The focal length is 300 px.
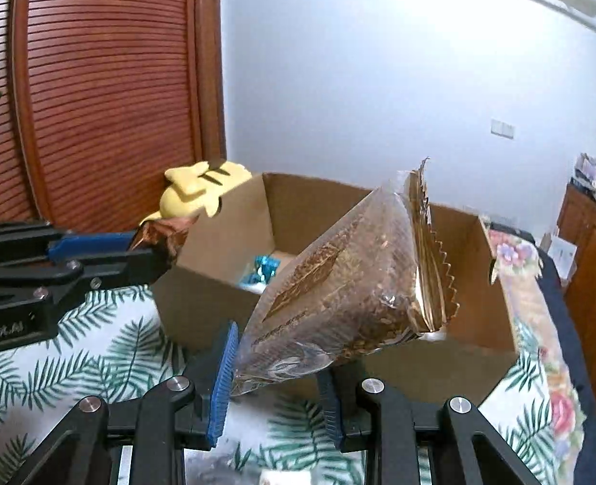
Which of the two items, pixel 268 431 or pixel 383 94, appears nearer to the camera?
pixel 268 431

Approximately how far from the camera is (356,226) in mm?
91

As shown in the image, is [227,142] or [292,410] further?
[227,142]

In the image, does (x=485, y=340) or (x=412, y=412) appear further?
(x=485, y=340)

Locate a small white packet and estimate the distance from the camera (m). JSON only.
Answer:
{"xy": [287, 483], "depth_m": 0.164}

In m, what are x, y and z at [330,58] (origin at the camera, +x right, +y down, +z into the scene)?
(0.227, -1.178, 1.634)

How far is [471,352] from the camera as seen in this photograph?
0.149 metres

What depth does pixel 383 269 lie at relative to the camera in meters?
0.064

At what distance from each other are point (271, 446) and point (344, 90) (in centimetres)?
192.2

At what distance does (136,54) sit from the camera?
714mm

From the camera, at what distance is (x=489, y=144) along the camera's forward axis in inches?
59.72

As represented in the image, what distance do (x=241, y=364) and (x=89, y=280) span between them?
7.6cm

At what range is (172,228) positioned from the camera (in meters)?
0.141

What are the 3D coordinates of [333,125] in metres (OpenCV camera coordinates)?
(0.244, -0.775, 1.862)

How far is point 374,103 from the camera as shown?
1.687 metres

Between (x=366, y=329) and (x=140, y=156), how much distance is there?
1.022 meters

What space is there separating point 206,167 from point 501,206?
6.014 feet

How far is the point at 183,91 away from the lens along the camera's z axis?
38.30 inches
